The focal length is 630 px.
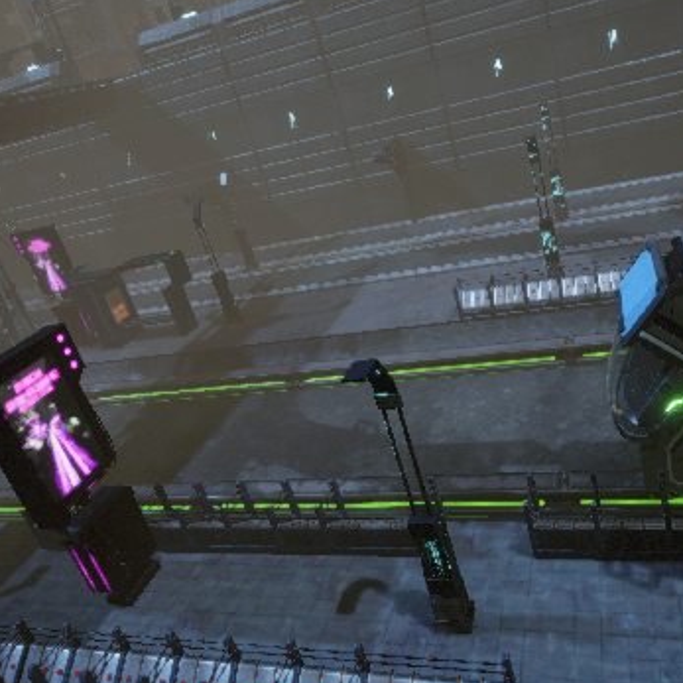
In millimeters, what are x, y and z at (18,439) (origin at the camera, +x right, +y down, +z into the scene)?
(-5996, 1788, 12633)

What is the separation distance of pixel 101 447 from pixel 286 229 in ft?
90.5

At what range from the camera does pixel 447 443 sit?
18069mm

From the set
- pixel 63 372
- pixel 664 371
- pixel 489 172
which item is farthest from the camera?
pixel 489 172

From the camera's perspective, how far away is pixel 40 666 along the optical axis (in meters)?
12.2

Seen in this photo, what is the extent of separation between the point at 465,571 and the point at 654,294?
20.9 feet

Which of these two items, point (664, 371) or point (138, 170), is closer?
point (664, 371)

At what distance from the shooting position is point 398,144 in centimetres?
3415

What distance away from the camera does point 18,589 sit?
16.4m

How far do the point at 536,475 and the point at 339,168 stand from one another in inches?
1031

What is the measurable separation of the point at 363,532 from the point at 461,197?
2587 centimetres

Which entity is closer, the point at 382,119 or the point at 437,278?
the point at 437,278

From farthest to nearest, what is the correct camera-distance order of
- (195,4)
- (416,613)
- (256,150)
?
(195,4), (256,150), (416,613)

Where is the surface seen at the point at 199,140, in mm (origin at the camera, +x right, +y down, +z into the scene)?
(-8593, -12624, 39242)

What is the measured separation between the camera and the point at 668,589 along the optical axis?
10634 millimetres

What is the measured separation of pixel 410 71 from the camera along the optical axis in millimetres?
32830

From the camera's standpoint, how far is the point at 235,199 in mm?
40165

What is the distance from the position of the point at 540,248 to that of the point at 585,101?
9.79m

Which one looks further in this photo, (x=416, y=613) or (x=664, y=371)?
(x=416, y=613)

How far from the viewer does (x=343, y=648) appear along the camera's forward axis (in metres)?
11.8

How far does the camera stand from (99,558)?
13878mm

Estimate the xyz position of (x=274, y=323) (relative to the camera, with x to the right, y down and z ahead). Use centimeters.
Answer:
(-274, -88, 2770)

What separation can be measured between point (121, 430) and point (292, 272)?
1258 cm
